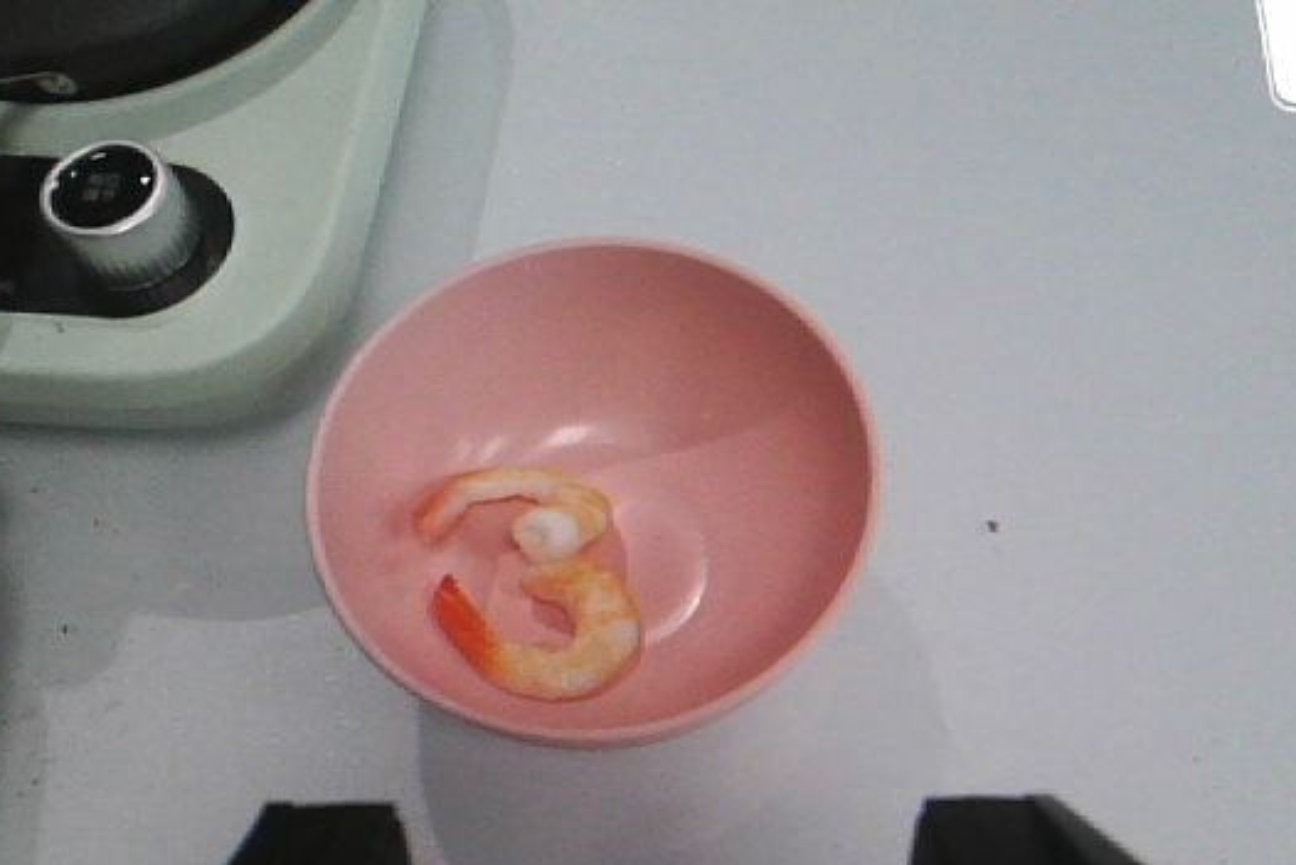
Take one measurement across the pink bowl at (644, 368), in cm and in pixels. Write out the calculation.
Physical span ≈ 13.4 cm
Edges: (328, 401), (854, 577)
Apparent span = √((854 − 328)² + (577 − 401)²) = 555 px
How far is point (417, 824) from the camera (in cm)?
31.2
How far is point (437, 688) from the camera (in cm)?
26.9
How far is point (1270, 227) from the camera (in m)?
0.38
